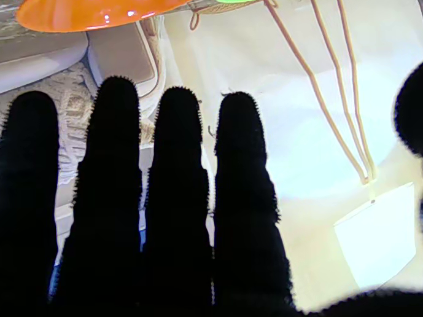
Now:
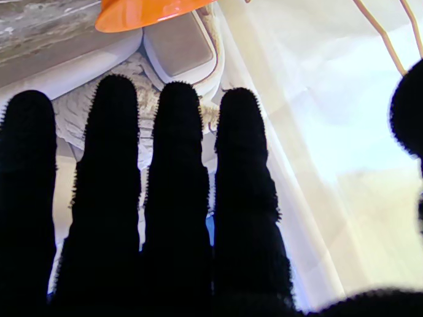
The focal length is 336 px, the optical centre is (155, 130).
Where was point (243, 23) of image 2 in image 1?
[186, 48]
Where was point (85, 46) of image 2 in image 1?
[26, 49]
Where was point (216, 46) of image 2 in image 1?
[158, 67]
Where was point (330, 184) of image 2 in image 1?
hidden
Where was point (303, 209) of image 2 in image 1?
hidden
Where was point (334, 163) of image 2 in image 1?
hidden
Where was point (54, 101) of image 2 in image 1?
out of view
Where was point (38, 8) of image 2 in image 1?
out of view
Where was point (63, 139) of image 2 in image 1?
out of view
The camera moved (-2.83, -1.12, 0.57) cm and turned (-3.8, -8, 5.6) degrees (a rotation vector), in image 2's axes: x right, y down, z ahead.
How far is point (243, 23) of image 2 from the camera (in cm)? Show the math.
In image 1: (186, 48)
Lens distortion: small
Corrected for the turn = (186, 48) rotated by (3.8, 8, -5.6) degrees = (226, 17)
Shift in x = 226 − 243 = -17 px
Pixels from centre = 226 − 155 = 71 px
Depth = (focal length × move right − pixels from centre × move ahead) ÷ shift = (336 × (-2.83) − 71 × 0.57) ÷ (-17) = (-950.88 − 40.47) ÷ (-17) = -991.35 ÷ (-17) = 58.3 cm
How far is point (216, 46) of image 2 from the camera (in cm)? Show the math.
In image 1: (158, 67)
Lens distortion: small
Corrected for the turn = (158, 67) rotated by (3.8, 8, -5.6) degrees = (198, 41)
Shift in x = 198 − 216 = -18 px
Pixels from centre = 198 − 155 = 43 px
Depth = (focal length × move right − pixels from centre × move ahead) ÷ shift = (336 × (-2.83) − 43 × 0.57) ÷ (-18) = (-950.88 − 24.51) ÷ (-18) = -975.39 ÷ (-18) = 54.2 cm
